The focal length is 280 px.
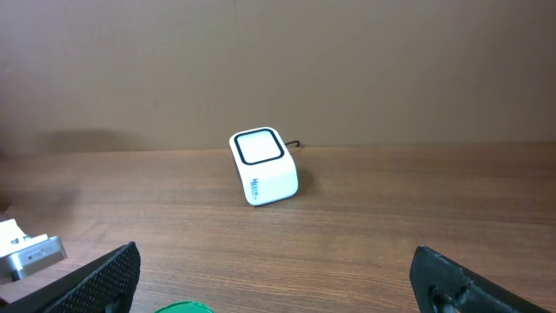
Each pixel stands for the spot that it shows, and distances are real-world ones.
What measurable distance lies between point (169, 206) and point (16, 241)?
245mm

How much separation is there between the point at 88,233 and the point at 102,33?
0.438 metres

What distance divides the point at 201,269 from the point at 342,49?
0.444m

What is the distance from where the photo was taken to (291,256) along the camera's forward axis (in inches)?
13.61

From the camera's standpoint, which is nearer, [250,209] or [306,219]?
[306,219]

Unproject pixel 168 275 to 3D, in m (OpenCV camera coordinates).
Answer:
(-0.129, 0.145, 0.340)

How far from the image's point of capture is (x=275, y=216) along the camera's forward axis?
16.54 inches

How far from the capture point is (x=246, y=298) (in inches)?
11.74

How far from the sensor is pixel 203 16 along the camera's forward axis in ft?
1.820

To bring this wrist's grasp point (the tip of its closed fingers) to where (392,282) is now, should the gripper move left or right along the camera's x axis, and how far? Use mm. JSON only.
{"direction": "right", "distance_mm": 123}

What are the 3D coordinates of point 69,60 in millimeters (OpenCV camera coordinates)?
(-492, -227, 665)

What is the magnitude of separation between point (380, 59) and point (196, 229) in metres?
0.438

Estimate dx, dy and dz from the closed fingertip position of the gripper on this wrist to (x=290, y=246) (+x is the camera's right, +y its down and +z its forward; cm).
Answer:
(2.0, 8.1, 26.5)

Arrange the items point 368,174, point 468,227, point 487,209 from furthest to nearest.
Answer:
point 368,174, point 487,209, point 468,227

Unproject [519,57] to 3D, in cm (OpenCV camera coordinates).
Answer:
(41.7, -16.7, 47.7)

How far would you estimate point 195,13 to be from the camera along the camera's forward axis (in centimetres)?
55.6

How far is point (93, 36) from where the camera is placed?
625 mm

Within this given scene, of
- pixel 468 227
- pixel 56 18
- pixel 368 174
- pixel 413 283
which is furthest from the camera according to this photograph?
pixel 56 18

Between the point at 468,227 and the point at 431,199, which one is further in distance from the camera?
the point at 431,199

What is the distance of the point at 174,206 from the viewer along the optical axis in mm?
479

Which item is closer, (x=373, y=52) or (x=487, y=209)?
(x=487, y=209)

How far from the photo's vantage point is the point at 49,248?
25.2cm

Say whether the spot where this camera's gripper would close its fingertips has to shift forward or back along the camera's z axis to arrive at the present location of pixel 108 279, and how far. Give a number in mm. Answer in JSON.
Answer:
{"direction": "back", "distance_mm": 18}

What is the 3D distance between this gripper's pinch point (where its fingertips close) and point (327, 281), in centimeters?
24.2

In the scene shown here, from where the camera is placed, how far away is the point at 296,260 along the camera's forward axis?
1.112ft

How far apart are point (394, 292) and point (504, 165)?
0.345 meters

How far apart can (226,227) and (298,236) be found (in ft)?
0.353
